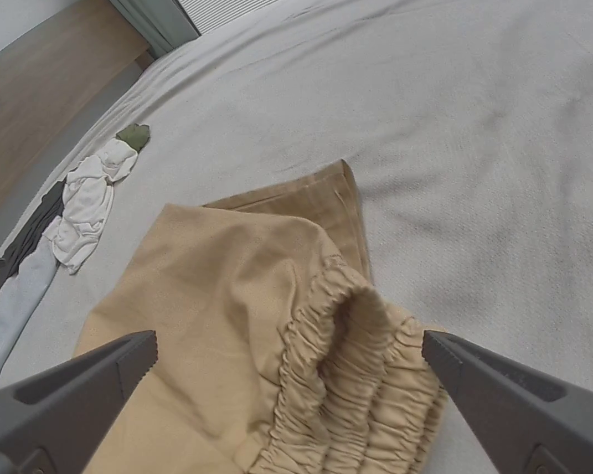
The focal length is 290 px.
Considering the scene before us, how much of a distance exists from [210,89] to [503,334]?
1.788 feet

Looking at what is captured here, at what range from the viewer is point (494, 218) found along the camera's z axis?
0.140 metres

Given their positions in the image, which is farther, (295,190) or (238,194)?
(238,194)

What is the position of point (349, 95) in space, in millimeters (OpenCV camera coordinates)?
(56, -144, 269)

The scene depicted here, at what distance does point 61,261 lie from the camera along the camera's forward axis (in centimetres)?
37.5

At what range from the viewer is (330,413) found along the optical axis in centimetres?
10.9

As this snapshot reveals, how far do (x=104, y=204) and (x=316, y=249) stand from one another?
40.2cm

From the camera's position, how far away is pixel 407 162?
7.47 inches

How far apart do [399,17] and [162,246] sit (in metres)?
0.421

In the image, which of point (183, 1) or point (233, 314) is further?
point (183, 1)

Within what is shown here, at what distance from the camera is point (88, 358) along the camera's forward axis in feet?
0.213

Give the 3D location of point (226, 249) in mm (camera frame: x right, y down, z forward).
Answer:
(-43, 8, 176)

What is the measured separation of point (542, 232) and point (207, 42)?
3.498 feet

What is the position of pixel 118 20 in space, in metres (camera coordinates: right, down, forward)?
(-0.843, -0.986, 0.960)

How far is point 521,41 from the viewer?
0.643 ft

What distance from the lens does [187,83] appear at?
0.577 meters

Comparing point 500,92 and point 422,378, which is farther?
point 500,92

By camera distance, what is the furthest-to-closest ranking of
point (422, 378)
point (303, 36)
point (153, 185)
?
point (303, 36) > point (153, 185) > point (422, 378)

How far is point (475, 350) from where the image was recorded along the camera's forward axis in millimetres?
72

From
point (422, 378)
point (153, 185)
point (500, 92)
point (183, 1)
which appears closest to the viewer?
point (422, 378)

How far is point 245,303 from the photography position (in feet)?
0.504

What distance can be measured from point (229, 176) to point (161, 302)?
15.7 cm

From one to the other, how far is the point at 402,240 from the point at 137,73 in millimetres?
1523
